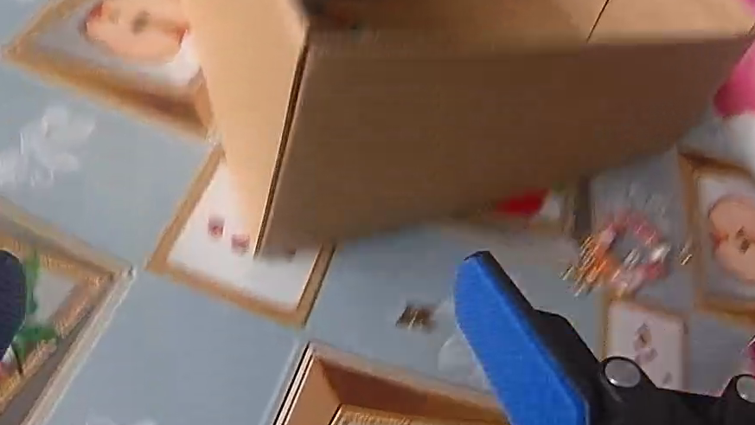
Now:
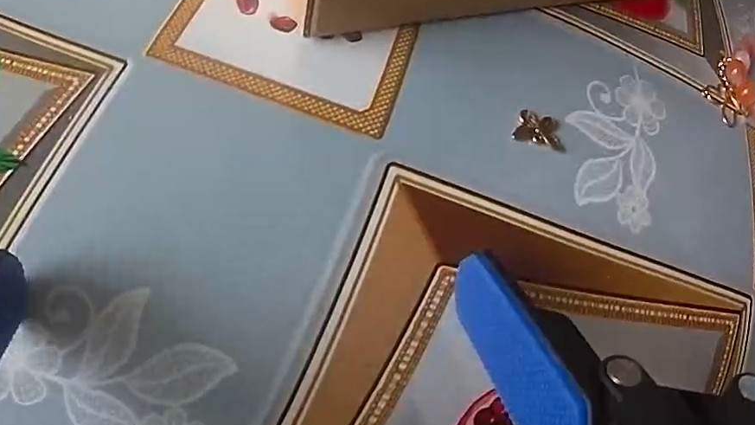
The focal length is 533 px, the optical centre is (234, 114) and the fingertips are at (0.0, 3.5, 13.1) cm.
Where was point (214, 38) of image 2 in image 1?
[193, 255]
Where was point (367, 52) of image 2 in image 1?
[297, 265]
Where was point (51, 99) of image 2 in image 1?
[80, 292]
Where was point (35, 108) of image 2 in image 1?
[69, 299]
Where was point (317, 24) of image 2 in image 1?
[265, 246]
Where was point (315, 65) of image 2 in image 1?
[261, 276]
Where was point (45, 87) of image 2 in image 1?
[74, 283]
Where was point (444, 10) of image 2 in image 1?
[358, 229]
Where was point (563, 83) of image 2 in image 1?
[441, 279]
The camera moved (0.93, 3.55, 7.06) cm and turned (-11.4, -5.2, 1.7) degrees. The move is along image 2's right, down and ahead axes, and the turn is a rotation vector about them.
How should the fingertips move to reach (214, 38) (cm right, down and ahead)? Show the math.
In image 1: (193, 255)
Lens distortion: small
Without the rotation = (193, 255) rotated by (11.4, 5.2, -1.7) degrees = (245, 146)
Disparity in y = 146 - 38 = 108 px
Pixels from centre = 146 - 114 = 32 px
Depth = (focal length · move down - pixels from centre · move ahead) / disparity = (533 · 3.55 - 32 · 7.06) / 108 = (1892.15 - 225.92) / 108 = 1666.23 / 108 = 15.4 cm
Right of the camera = (x - centre x) · depth / focal length = (214 - 234) · 15.4 / 533 = -0.6 cm
Down from the camera = (y - centre y) · depth / focal length = (38 - 114) · 15.4 / 533 = -2.2 cm
Offset = (right, down, depth) - fingertips = (-0.6, -2.2, 15.4) - (0.0, 3.5, 13.1) = (-0.6, -5.7, 2.3) cm
Is that point where the fingertips would close? no
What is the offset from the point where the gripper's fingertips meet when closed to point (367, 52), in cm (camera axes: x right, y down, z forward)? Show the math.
In image 1: (297, 265)
Lens distortion: too large to triangulate
Depth by eye ≈ 14.6 cm
Right of the camera = (x - centre x) · depth / focal length = (367 - 234) · 14.6 / 533 = 3.6 cm
Down from the camera = (y - centre y) · depth / focal length = (52 - 114) · 14.6 / 533 = -1.7 cm
Offset = (right, down, depth) - fingertips = (3.6, -1.7, 14.6) - (0.0, 3.5, 13.1) = (3.6, -5.2, 1.5) cm
Is that point where the fingertips would close? no
